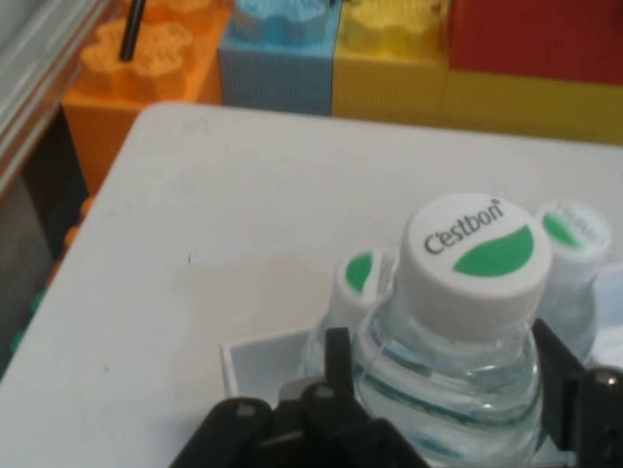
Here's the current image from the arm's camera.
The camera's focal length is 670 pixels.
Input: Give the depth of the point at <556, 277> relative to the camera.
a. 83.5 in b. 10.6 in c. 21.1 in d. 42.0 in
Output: b.
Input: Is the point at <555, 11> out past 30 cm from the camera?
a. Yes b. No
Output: a.
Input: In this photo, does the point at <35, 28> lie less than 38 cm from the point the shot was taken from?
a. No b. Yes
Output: a.
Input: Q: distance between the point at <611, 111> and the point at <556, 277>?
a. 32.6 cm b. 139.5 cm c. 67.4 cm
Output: c.
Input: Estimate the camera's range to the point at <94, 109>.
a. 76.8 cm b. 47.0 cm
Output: a.
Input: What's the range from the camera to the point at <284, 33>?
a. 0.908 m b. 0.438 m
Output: a.
